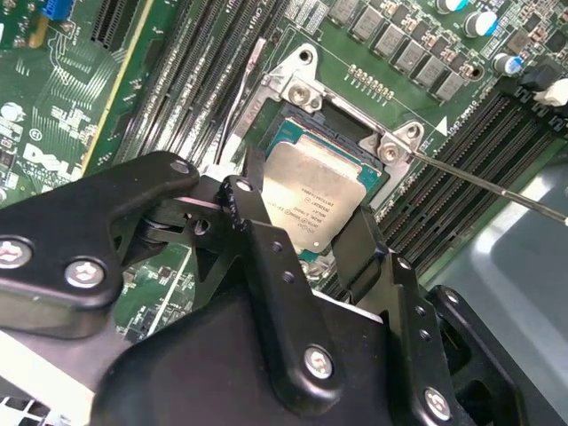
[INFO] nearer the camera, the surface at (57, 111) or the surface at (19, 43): the surface at (19, 43)
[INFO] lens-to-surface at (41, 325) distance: 6cm
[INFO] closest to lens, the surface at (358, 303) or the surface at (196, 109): the surface at (358, 303)
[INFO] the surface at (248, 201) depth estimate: 10cm
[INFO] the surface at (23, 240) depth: 6cm
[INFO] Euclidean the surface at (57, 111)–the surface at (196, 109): 6cm
